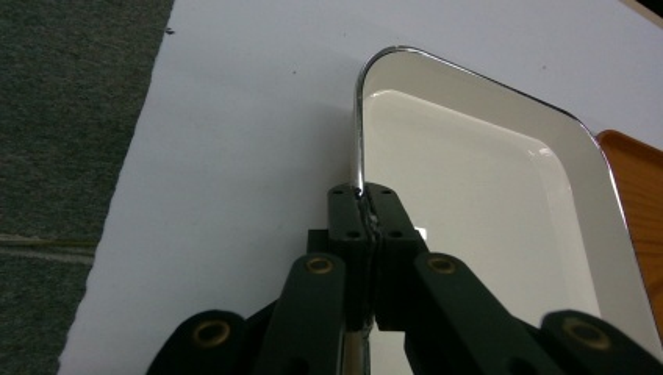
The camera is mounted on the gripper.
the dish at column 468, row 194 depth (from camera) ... 15 centimeters
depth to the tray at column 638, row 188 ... 24 centimeters
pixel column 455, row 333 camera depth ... 5 centimeters
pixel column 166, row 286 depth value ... 9 centimeters
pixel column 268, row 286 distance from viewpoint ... 11 centimeters
